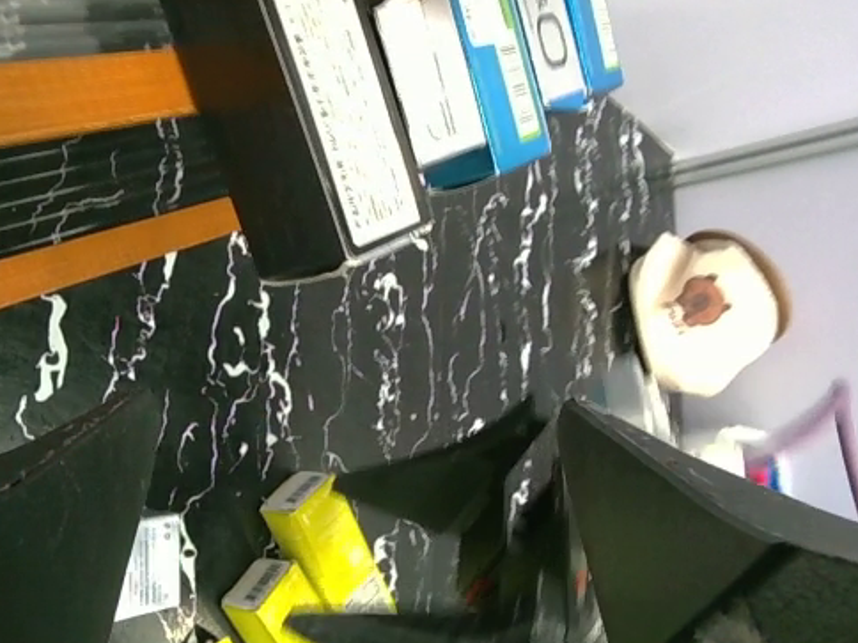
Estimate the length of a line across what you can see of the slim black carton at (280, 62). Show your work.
Actual span ≈ 6.2 cm
Endpoints: (191, 93), (371, 32)
Span in the image = √((371 − 191)² + (93 − 32)²) = 190 px
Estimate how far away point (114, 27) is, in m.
0.375
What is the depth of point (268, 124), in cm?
21.0
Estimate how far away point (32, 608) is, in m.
0.092
